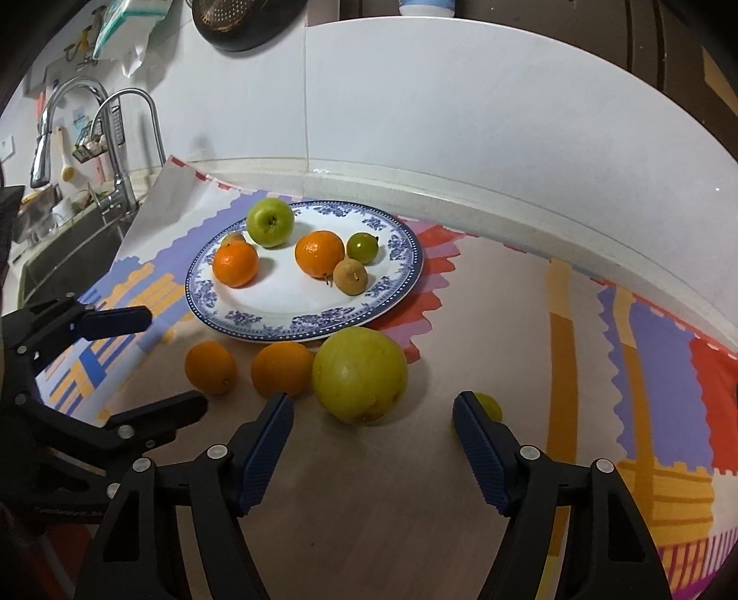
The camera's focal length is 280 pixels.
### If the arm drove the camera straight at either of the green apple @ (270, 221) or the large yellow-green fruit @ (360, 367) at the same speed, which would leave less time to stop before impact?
the large yellow-green fruit

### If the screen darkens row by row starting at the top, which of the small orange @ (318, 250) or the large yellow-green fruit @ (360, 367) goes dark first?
the small orange

